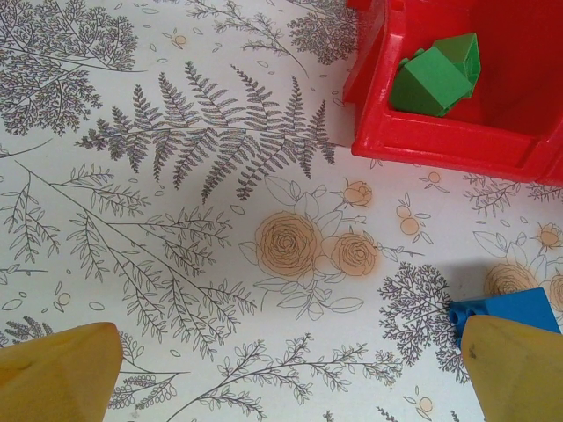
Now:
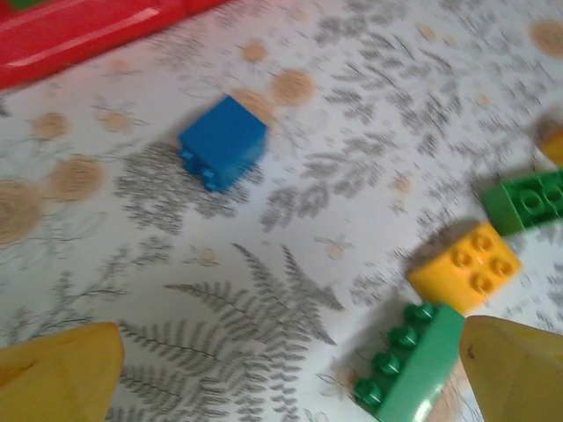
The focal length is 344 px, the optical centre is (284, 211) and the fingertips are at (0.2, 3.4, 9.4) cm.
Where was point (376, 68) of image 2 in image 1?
out of view
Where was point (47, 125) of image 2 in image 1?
[356, 191]
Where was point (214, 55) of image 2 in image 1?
[513, 217]
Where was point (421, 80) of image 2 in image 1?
out of view
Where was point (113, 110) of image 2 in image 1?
[410, 212]
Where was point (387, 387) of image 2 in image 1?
out of view
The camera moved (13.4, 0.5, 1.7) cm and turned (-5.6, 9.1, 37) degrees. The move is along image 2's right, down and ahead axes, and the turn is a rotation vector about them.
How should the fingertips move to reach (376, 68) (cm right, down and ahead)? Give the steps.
In image 1: out of view, so can't triangulate
Depth ≈ 24.6 cm
Right of the camera ≈ 6.7 cm
Down from the camera ≈ -10.4 cm
Offset = (right, down, depth) - fingertips = (6.7, -10.4, 24.6) - (0.2, 3.4, 9.4) = (6.5, -13.8, 15.2) cm
Is that point where the fingertips would close? no
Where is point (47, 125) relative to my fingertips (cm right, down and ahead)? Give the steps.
In image 1: (356, 191)
Lens distortion: small
Without the rotation = (356, 191) rotated by (5.6, -9.1, -37) degrees = (268, 137)
Shift in x = 268 - 47 = 221 px
Pixels from centre = 268 - 284 = -16 px
Depth = (focal length * move right - pixels from centre * move ahead) / shift = (344 * 13.4 - (-16) * 1.7) / 221 = (4609.6 - (-27.2)) / 221 = 4636.8 / 221 = 21.0 cm
Right of the camera ≈ -14.7 cm
Down from the camera ≈ -5.3 cm
Offset = (right, down, depth) - fingertips = (-14.7, -5.3, 21.0) - (0.2, 3.4, 9.4) = (-14.9, -8.7, 11.6) cm
Is that point where the fingertips would close? no
